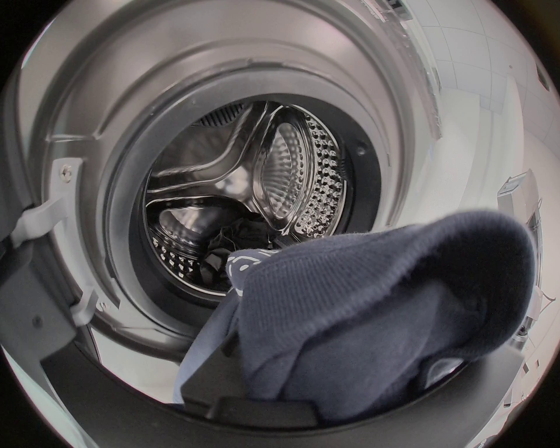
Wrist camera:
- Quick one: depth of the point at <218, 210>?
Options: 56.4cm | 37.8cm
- 37.8cm
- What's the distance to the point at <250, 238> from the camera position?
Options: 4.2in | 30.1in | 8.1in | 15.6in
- 15.6in
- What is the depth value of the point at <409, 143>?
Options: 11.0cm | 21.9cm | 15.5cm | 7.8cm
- 15.5cm
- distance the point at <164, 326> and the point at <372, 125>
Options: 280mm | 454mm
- 280mm
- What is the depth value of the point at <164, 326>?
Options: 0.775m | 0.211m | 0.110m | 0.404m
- 0.110m
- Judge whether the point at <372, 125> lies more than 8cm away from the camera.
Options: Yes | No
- Yes
